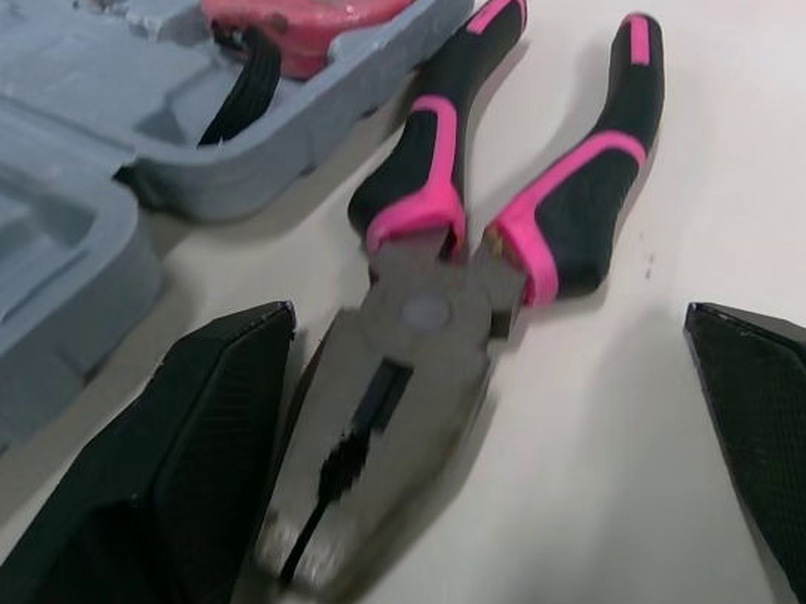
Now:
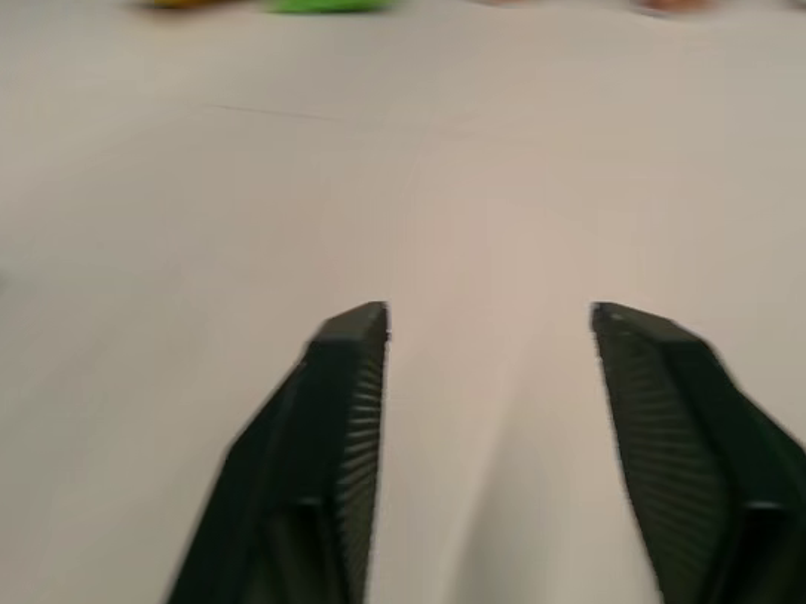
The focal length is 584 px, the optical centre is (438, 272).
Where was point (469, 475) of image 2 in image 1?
out of view
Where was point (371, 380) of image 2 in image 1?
on the gripper
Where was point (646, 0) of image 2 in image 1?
out of view
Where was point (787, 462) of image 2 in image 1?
on the gripper
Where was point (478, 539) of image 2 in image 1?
out of view
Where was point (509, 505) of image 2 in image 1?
out of view
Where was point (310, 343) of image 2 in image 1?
on the gripper
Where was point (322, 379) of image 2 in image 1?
on the gripper
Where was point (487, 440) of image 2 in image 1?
out of view
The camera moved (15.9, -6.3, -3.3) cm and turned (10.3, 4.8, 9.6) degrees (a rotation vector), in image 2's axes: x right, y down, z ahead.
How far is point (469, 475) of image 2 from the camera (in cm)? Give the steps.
Same point in image 1: out of view, so can't triangulate
Depth by eye ≈ 15.0 cm
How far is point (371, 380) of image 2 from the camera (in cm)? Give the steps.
Same point in image 1: it moves with the camera, so can't triangulate
Depth by eye ≈ 8.0 cm
